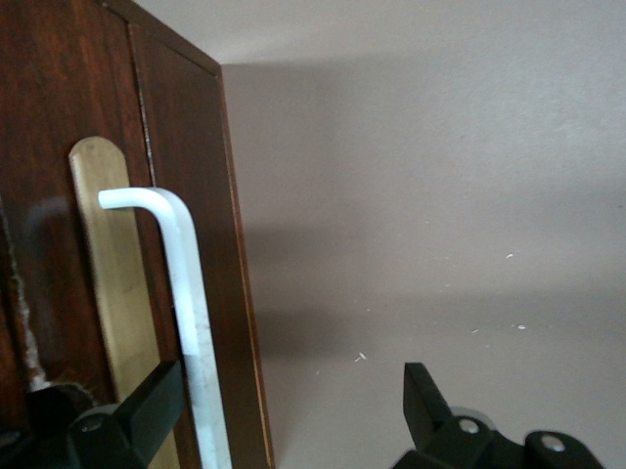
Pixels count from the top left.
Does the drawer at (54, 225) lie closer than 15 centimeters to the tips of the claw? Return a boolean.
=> true
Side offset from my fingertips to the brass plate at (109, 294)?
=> left by 7.0 centimeters
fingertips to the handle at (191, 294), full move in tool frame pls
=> left by 3.8 centimeters, up by 4.2 centimeters, back by 1.4 centimeters
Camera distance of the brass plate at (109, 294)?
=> approximately 14.7 centimeters
